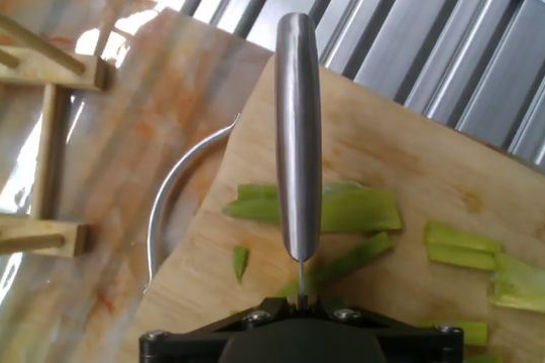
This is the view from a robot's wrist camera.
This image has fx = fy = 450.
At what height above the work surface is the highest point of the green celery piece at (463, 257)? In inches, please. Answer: 1.0 inches.
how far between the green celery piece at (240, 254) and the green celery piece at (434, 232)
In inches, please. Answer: 4.8 inches.
